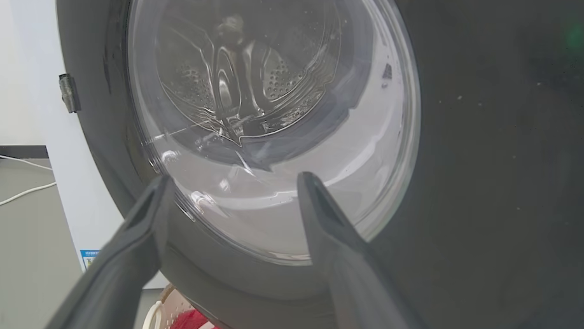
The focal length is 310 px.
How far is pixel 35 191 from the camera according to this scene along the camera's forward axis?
837 millimetres

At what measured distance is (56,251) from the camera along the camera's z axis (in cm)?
67.5

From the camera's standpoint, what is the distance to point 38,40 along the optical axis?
0.335 metres

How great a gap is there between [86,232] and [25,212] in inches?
18.06

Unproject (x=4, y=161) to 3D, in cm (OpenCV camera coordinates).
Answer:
(-99.3, -1.0, 93.9)

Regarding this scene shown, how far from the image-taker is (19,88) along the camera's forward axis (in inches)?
33.29

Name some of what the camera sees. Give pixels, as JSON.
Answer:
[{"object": "glass bowl", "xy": [270, 100]}]

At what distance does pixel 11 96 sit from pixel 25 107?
5.2 cm

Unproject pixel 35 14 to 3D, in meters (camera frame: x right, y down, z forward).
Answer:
(-0.301, -0.178, 0.321)

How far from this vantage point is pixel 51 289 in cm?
59.3

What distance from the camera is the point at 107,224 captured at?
1.630 ft

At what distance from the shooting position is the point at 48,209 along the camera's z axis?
787mm

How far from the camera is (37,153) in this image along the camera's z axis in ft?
3.168
